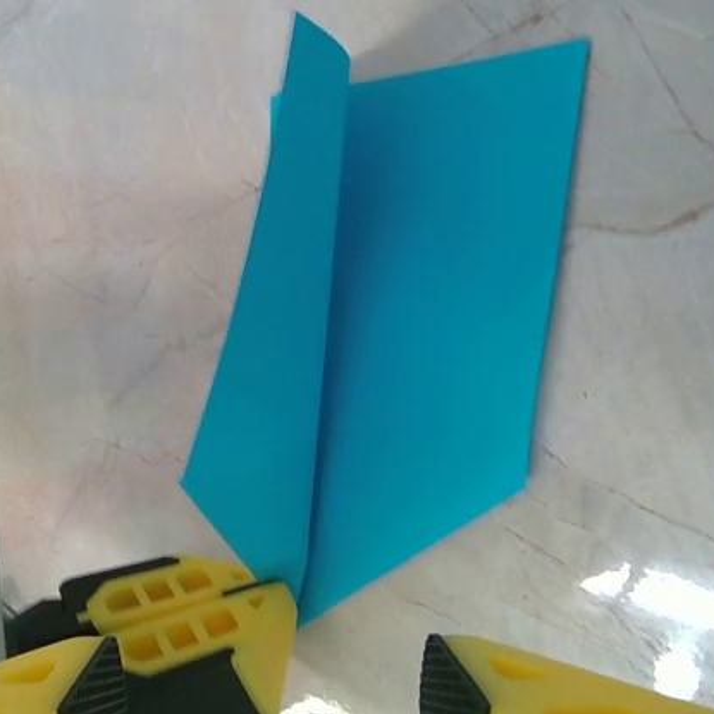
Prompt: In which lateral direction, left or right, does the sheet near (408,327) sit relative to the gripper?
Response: Right

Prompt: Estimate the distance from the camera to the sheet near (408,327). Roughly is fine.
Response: ~7 inches

